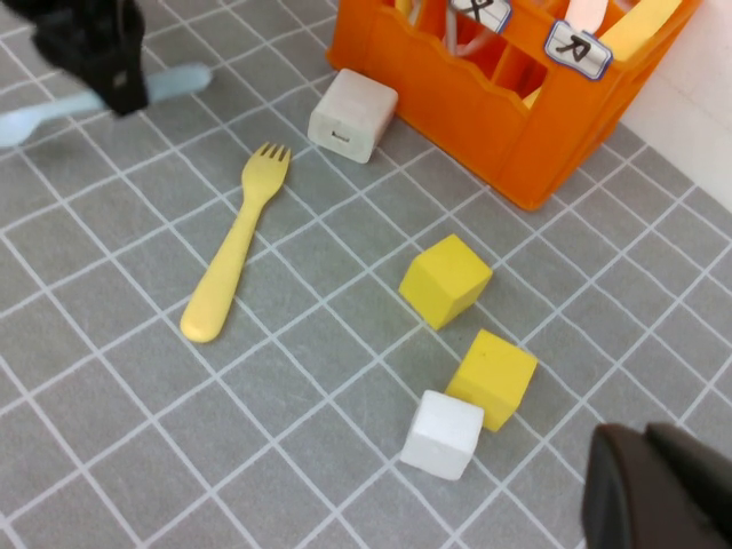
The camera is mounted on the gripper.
For the yellow cube at column 446, row 277, the width is 1.9 inches.
The actual distance between the yellow cube at column 446, row 277 and the fork at column 265, row 170 is close to 5.6 inches.
The picture puts the yellow cube at column 446, row 277 at a depth of 15.8 inches.
